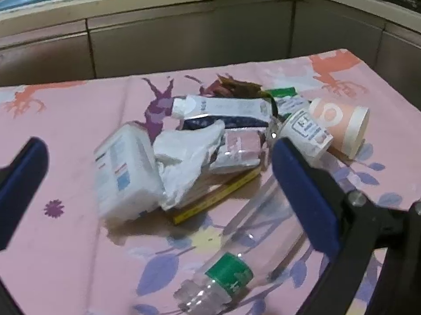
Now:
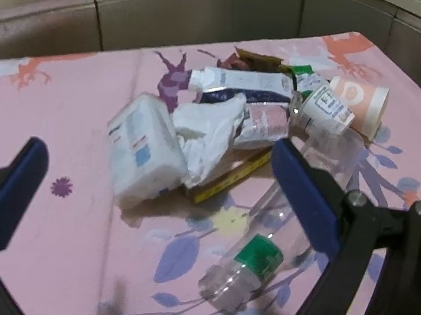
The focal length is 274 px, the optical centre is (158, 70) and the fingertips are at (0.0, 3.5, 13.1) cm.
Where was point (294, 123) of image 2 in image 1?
[273, 146]
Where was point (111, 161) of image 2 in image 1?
[97, 185]
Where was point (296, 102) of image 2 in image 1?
[273, 126]
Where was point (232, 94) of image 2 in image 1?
[211, 120]
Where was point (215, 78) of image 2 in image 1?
[196, 106]
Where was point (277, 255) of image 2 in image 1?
[246, 272]
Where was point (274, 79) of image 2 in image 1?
[253, 105]
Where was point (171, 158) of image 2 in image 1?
[148, 183]
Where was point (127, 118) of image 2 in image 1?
[110, 146]
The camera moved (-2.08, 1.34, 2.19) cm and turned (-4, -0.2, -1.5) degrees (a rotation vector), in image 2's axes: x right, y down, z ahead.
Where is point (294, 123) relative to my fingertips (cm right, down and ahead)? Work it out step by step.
Match in image 1: (273, 146)
Lens distortion: too large to triangulate
Estimated depth ≈ 29.0 cm
Right of the camera ≈ 16.1 cm
Down from the camera ≈ 6.3 cm
From the fingertips = (right, down, depth) - fingertips = (16.1, 6.3, 29.0) - (0.0, 3.5, 13.1) = (16.1, 2.8, 15.9) cm
Between the fingers? no
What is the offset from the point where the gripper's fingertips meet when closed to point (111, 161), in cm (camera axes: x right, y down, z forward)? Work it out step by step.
Match in image 1: (97, 185)
Lens distortion: too large to triangulate
Estimated depth ≈ 24.1 cm
Right of the camera ≈ -4.3 cm
Down from the camera ≈ 8.4 cm
From the fingertips = (right, down, depth) - fingertips = (-4.3, 8.4, 24.1) - (0.0, 3.5, 13.1) = (-4.3, 4.9, 11.0) cm
Between the fingers? no
